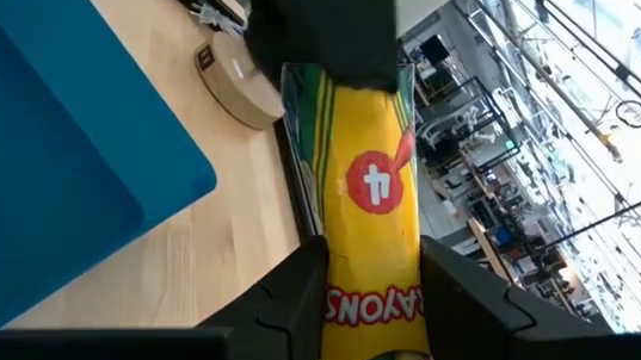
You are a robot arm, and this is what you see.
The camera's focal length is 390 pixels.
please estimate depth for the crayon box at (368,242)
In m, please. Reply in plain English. I'd say 0.09 meters.
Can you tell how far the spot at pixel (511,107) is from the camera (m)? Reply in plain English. 5.06 meters from the camera.
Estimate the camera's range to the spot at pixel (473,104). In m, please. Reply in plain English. Approximately 5.20 meters.
